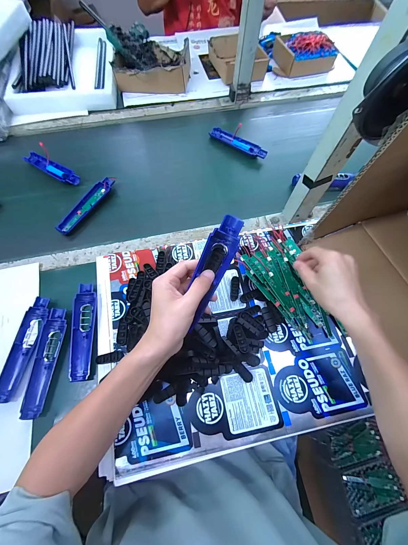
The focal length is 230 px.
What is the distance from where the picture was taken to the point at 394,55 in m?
0.240

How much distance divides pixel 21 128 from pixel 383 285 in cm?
100.6

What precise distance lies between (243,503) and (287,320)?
0.918 ft

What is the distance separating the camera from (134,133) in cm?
66.7

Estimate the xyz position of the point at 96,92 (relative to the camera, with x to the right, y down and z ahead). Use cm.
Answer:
(-31.5, -52.9, 68.3)

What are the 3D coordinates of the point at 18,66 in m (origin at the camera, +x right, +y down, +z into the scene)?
(-0.541, -0.598, 0.677)

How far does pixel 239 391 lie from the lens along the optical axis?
1.273 feet

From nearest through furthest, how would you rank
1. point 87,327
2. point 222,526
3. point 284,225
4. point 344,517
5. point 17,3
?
point 222,526
point 87,327
point 284,225
point 344,517
point 17,3

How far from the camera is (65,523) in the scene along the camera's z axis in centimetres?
26.2

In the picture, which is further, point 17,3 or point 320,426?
point 17,3

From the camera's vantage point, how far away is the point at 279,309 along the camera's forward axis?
434mm

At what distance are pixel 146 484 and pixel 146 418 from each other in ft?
0.676

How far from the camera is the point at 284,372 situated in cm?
40.0

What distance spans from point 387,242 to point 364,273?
0.263ft

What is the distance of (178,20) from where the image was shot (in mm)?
886

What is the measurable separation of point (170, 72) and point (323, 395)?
2.863 ft

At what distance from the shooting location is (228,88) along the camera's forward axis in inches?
28.47

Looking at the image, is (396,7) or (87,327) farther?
(87,327)

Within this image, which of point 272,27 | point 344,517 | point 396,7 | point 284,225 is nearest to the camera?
point 396,7

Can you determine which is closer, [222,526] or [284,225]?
[222,526]

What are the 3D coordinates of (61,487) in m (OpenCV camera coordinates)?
(-0.165, 0.248, 0.270)

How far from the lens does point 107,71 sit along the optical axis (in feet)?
2.225

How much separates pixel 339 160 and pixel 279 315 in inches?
11.03
